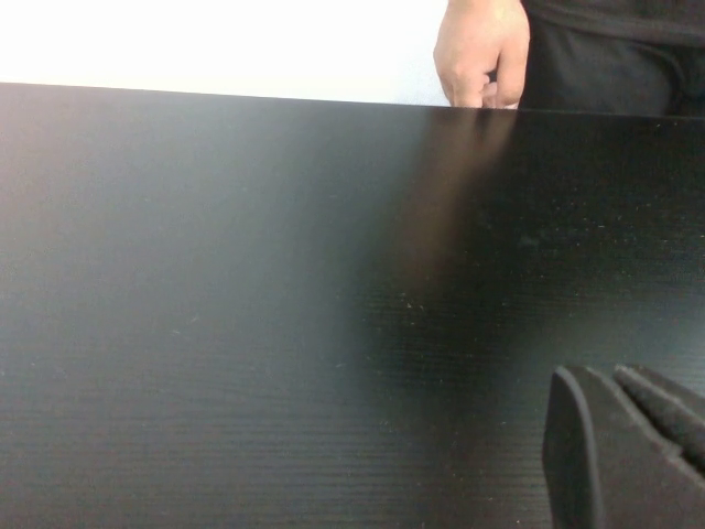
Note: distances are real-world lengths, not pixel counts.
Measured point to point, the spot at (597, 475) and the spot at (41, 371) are 28.1 centimetres apart.
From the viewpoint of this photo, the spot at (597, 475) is 7.6 centimetres away.
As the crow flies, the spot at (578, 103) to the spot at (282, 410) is 41.3 centimetres.
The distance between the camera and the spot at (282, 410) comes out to 29.2 centimetres.
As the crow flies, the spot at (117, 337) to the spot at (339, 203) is 15.8 centimetres.
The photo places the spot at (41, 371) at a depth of 30.2 centimetres.
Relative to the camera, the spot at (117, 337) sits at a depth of 31.9 centimetres.
